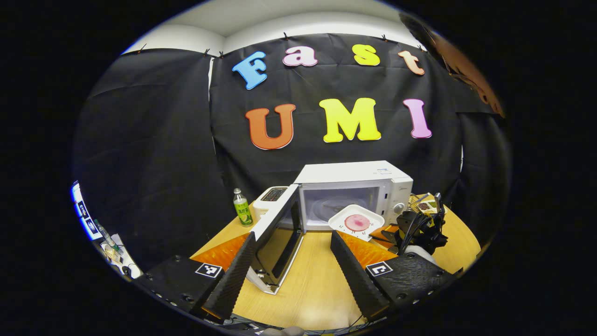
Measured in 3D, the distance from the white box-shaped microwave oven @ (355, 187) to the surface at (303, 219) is 9.2 inches.
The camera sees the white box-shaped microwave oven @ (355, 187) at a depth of 17.3 inches.
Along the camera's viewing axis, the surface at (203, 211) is 29.1 inches out.
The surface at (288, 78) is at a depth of 29.4 inches.
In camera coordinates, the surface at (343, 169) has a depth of 22.7 inches.
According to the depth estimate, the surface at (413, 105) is 24.9 inches from the camera.
